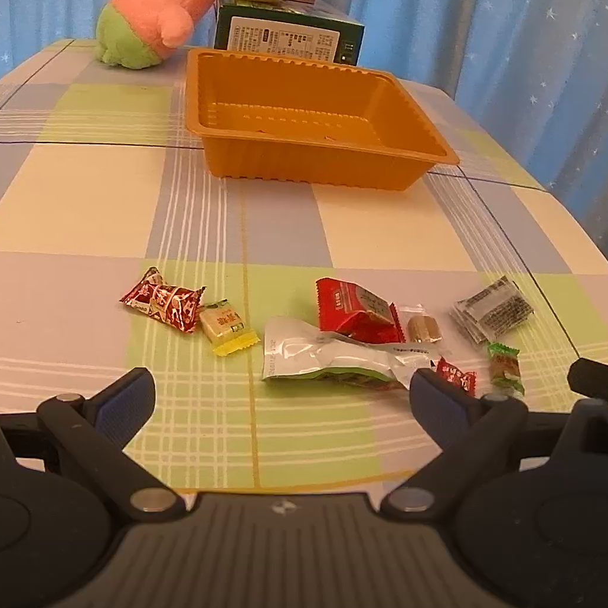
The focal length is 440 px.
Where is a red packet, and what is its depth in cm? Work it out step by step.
Location: (348, 310)
Endpoints: (353, 339), (366, 290)
Apparent size = √((366 - 353)² + (339 - 290)²) = 51 px
True size ≈ 3.3 cm
Distance = focal length × true size / apparent size = 440 × 3.3 / 51 = 28.5 cm
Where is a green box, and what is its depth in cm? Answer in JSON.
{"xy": [319, 32], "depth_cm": 54.5}
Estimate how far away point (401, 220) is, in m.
0.422
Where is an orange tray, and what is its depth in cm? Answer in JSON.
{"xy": [266, 115], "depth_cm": 52.3}
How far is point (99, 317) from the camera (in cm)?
27.0
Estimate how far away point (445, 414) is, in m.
0.105
